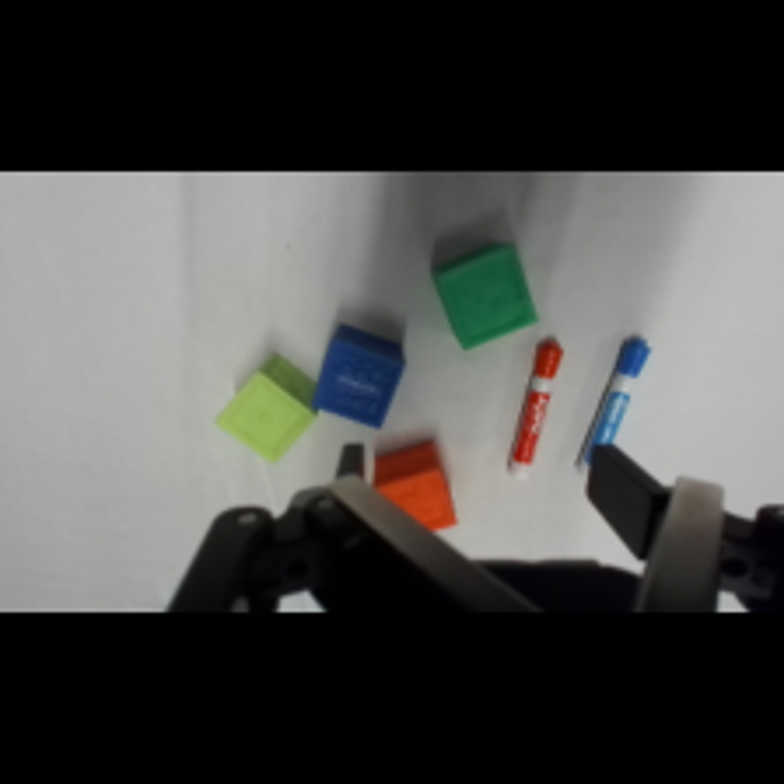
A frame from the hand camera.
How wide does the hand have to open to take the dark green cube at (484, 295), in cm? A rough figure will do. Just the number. 6
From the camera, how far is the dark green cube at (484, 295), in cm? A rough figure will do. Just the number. 29
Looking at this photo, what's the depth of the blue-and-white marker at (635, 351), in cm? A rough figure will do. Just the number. 35
